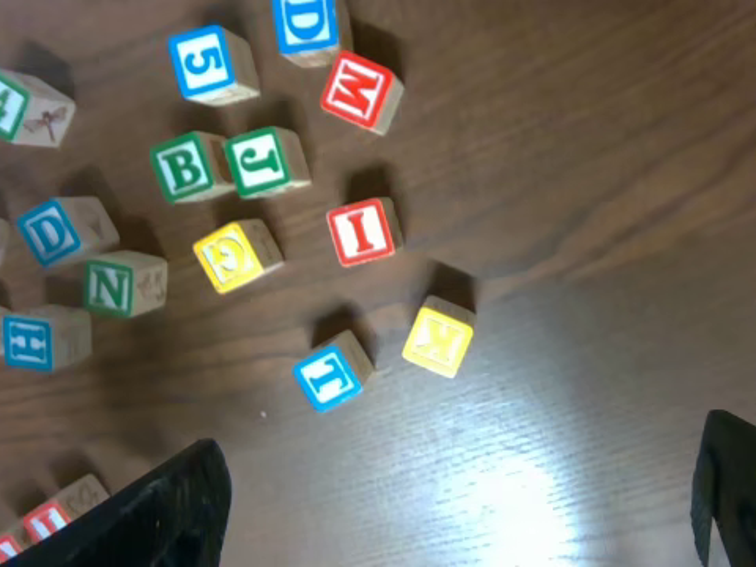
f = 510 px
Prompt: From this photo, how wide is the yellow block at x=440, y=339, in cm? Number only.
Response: 3

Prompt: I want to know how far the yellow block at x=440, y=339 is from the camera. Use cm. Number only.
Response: 27

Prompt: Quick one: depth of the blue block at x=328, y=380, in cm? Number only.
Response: 28

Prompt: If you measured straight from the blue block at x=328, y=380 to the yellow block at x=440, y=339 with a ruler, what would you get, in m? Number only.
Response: 0.07

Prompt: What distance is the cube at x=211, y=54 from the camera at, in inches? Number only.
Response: 10

